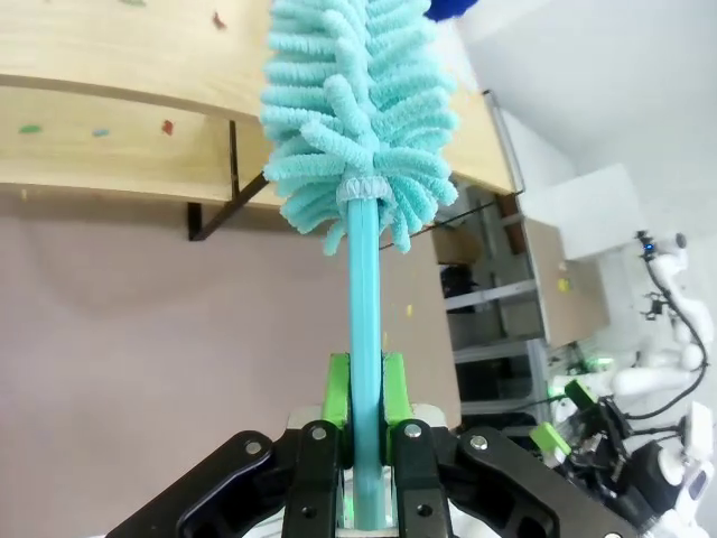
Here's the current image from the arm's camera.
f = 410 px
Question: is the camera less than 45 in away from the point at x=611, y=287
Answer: No

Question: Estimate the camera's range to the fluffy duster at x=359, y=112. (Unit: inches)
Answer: 4.7

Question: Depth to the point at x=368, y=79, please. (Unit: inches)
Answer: 4.9

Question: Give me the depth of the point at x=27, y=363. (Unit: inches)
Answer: 15.7

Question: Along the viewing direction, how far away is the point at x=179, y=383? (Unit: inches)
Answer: 21.4

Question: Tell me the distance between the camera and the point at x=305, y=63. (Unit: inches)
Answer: 5.1

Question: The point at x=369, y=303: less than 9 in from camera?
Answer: Yes

